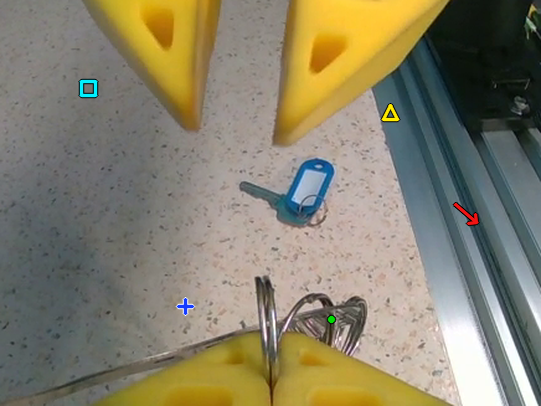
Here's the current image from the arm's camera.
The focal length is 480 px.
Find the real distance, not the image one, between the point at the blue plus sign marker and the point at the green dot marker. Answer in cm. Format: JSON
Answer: {"value_cm": 7.7}
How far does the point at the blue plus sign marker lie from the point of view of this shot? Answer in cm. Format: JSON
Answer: {"value_cm": 25.5}
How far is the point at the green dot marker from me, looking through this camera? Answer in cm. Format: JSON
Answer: {"value_cm": 23.6}
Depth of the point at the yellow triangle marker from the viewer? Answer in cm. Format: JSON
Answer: {"value_cm": 35.1}
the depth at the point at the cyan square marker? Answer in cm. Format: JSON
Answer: {"value_cm": 38.7}
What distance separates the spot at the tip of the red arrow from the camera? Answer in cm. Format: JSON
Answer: {"value_cm": 28.4}
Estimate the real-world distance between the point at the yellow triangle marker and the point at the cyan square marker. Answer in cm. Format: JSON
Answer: {"value_cm": 23.9}
